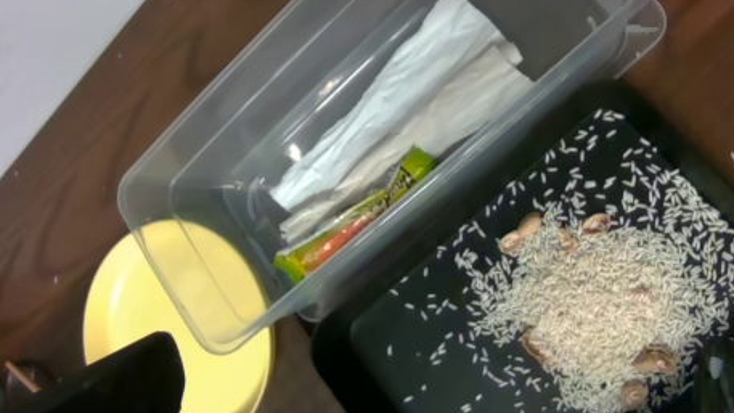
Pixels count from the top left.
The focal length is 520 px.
How distant is the yellow plate near <132, 310> from the gripper fingertips?
Measured from the fingertips, the yellow plate near <132, 310> is 441 mm away.

